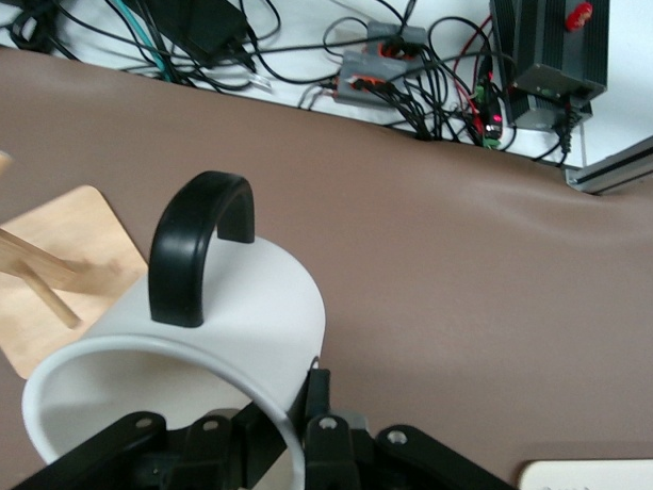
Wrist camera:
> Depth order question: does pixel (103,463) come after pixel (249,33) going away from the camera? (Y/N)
N
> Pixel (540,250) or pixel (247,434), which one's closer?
pixel (247,434)
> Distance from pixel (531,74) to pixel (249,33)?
0.401 m
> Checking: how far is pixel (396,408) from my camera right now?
0.517 m
